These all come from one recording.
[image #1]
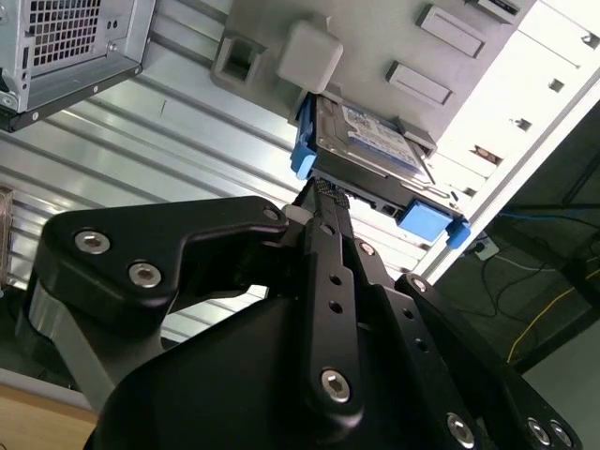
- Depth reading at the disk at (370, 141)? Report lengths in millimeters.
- 257 mm
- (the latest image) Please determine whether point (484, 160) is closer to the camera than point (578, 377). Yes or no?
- Yes
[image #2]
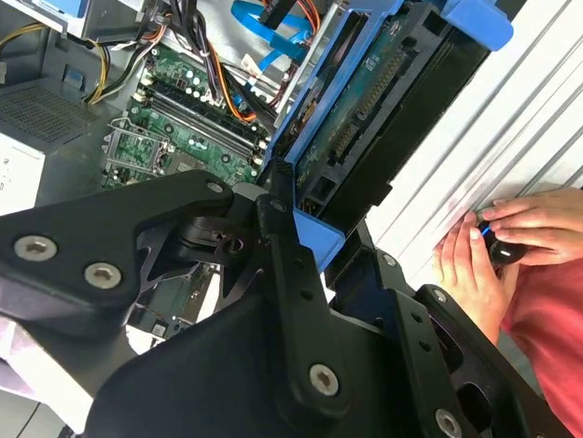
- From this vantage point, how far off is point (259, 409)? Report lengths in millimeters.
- 61 mm
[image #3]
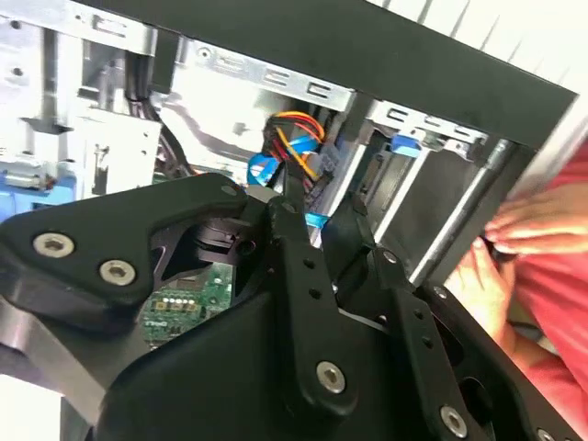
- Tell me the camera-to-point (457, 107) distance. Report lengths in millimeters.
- 194 mm
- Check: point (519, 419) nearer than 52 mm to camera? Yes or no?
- No
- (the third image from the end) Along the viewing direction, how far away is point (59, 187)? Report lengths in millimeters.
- 407 mm
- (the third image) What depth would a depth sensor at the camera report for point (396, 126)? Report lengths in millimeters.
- 198 mm
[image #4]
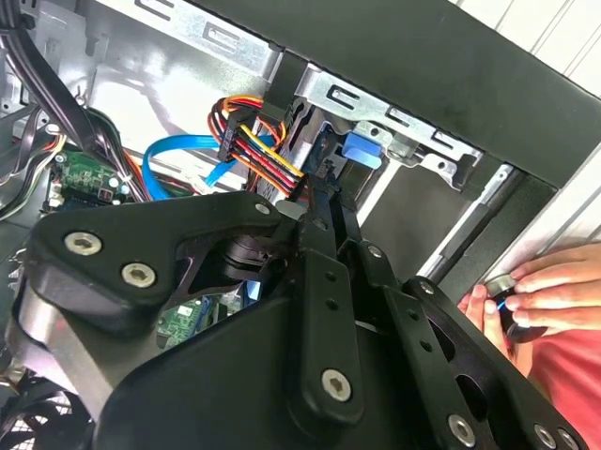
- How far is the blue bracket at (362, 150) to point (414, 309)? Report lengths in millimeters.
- 79 mm
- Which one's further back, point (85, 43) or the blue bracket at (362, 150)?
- Point (85, 43)
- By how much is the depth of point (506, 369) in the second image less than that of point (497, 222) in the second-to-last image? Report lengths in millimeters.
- 378 mm
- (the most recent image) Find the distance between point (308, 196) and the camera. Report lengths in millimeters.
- 142 mm
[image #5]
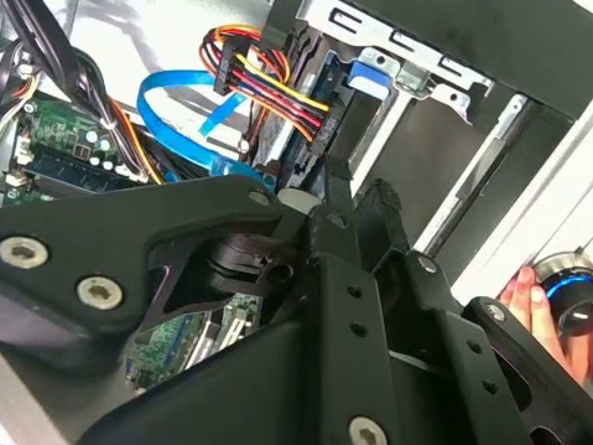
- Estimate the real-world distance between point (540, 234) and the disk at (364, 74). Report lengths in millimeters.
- 324 mm
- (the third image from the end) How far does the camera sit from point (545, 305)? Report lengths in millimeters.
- 691 mm
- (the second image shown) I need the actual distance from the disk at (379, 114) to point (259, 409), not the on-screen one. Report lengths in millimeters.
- 89 mm
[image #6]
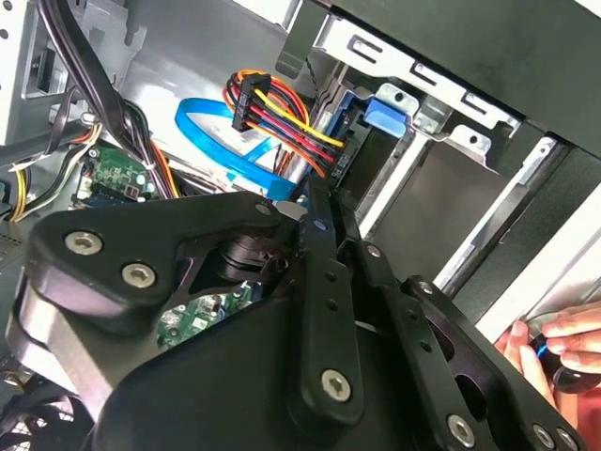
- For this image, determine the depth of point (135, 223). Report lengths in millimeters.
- 80 mm
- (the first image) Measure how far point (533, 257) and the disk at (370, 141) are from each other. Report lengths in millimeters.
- 1397 mm
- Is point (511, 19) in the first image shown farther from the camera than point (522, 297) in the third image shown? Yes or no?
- No
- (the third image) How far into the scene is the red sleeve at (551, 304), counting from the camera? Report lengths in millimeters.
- 678 mm
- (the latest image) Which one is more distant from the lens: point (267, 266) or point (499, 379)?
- Point (267, 266)
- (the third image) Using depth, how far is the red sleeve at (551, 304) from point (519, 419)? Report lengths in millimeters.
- 750 mm
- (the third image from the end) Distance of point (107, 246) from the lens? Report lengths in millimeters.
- 71 mm
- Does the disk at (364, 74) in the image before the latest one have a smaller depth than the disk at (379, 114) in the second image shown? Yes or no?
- No
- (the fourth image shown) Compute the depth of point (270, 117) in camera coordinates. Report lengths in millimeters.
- 138 mm
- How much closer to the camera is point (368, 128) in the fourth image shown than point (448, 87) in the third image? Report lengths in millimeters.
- 33 mm
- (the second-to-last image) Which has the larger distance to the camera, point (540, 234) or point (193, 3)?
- Point (540, 234)
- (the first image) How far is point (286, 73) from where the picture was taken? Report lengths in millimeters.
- 195 mm
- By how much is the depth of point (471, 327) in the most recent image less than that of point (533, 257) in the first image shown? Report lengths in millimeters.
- 1261 mm
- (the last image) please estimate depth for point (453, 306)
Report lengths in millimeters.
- 115 mm
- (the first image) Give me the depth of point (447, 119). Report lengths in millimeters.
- 341 mm
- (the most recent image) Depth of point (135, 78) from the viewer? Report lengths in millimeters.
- 294 mm
